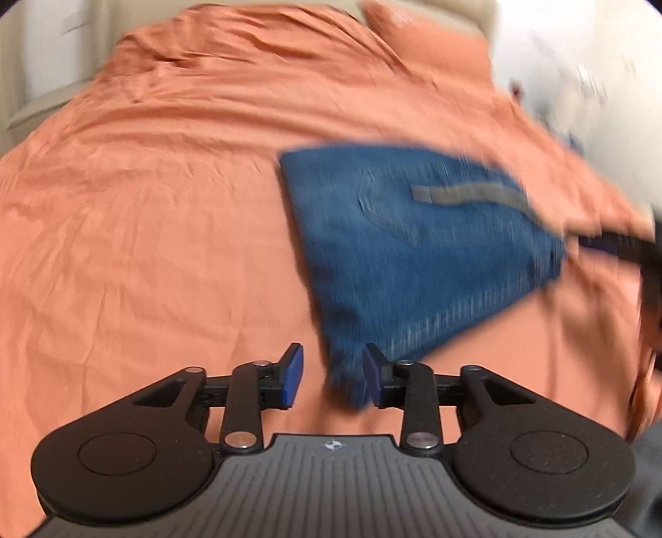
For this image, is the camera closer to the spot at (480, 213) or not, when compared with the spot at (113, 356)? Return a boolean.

False

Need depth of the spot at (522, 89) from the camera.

About 1317 mm.

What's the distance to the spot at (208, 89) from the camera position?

492 mm or so.

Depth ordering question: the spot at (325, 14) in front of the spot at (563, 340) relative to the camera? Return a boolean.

False

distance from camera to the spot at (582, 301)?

The camera is 285 mm from the spot at (582, 301).

